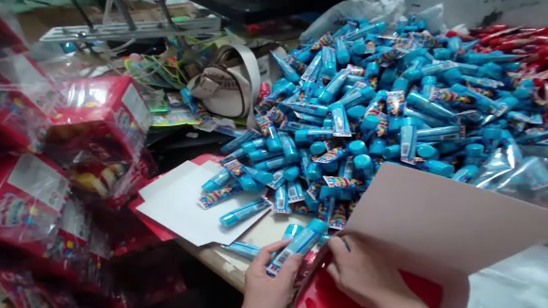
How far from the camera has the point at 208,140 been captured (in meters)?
0.670

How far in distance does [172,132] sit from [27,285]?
16.38 inches

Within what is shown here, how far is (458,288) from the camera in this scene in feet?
1.204

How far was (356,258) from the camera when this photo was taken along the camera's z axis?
0.365 m

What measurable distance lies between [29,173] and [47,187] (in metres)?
0.036

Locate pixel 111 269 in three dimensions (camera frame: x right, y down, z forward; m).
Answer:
(-0.325, 0.307, 0.569)

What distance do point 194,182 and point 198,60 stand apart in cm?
36.3

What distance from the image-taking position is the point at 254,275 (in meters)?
0.346

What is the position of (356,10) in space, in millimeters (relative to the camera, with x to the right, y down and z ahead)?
(220, -501, 822)

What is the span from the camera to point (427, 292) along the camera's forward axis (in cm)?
41.4

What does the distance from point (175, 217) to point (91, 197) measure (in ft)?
0.516

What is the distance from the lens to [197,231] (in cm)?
50.2

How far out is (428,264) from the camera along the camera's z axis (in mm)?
373

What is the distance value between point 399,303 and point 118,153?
47.6 centimetres

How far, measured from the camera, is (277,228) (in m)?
0.537

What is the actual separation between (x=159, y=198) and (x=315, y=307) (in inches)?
14.56

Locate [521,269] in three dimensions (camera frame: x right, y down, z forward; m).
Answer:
(0.380, 0.236, 0.429)

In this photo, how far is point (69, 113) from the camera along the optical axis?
1.425 ft
